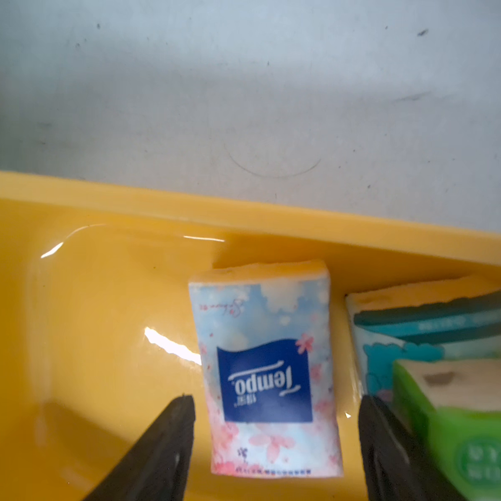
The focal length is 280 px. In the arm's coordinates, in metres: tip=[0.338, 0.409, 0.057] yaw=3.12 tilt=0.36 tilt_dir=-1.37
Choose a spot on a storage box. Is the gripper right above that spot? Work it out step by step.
Storage box: at (16, 304)
Going straight down, the gripper lands at: (279, 410)
Error right in the picture ≈ -0.125 m
Error up in the picture ≈ 0.022 m
Picture right, in the arm's axes = (cos(yaw), sin(yaw)) = (cos(3.12), sin(3.12)) = (-1.000, 0.022)
Picture up, in the arm's axes = (-sin(yaw), cos(yaw)) = (-0.022, -1.000)
Move = error right × picture right + error up × picture up = -0.125 × (-1.000, 0.022) + 0.022 × (-0.022, -1.000) = (0.125, -0.025) m
Target = tip + move = (0.338, 0.409) + (0.125, -0.025) = (0.463, 0.384) m
Distance to move = √(0.125² + (-0.025)²) = 0.127 m
Lined up (within 0.02 m)? 0.127 ≥ 0.02, so no
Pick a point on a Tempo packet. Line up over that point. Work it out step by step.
Tempo packet: at (264, 369)
Going straight down, the gripper lands at: (279, 410)
Error right in the picture ≈ -0.005 m
Error up in the picture ≈ 0.013 m
Picture right, in the arm's axes = (cos(yaw), sin(yaw)) = (cos(3.12), sin(3.12)) = (-1.000, 0.022)
Picture up, in the arm's axes = (-sin(yaw), cos(yaw)) = (-0.022, -1.000)
Move = error right × picture right + error up × picture up = -0.005 × (-1.000, 0.022) + 0.013 × (-0.022, -1.000) = (0.005, -0.013) m
Target = tip + move = (0.338, 0.409) + (0.005, -0.013) = (0.343, 0.396) m
Distance to move = √(0.005² + (-0.013)²) = 0.014 m
Lined up to begin with (within 0.02 m)? 0.014 < 0.02, so yes
